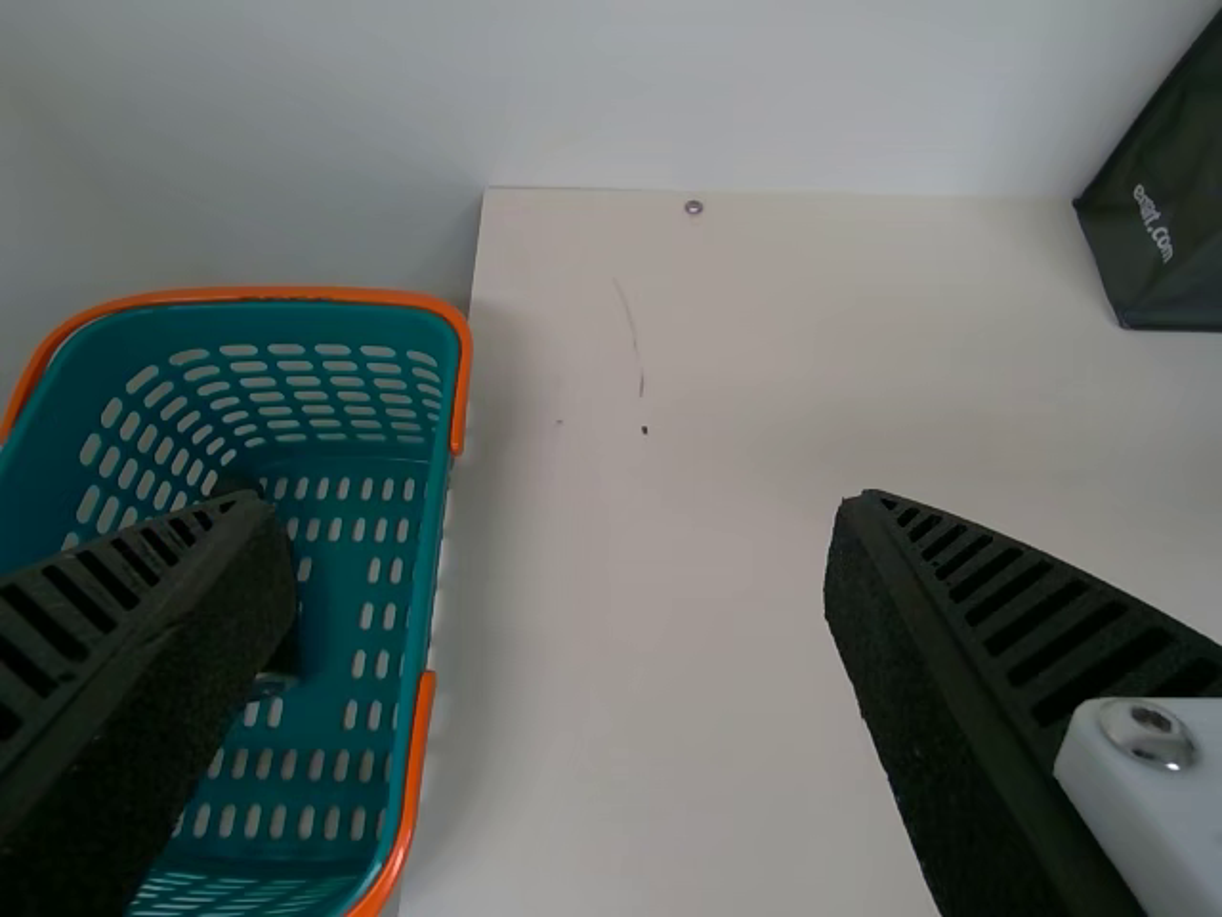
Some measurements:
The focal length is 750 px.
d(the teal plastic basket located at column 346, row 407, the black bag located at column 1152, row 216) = 24.2 inches
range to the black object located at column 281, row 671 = 20.5 inches
